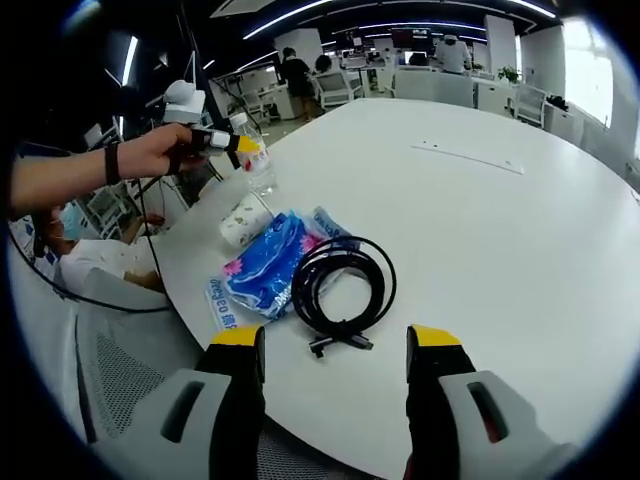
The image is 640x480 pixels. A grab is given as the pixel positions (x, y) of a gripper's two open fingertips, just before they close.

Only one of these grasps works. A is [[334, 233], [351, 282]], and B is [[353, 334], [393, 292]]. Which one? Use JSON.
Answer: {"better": "A", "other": "too_narrow"}

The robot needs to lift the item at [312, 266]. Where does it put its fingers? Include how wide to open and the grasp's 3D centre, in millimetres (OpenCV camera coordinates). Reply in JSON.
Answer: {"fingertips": [[296, 318], [328, 303]], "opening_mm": 39, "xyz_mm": [-19, 84, 220]}

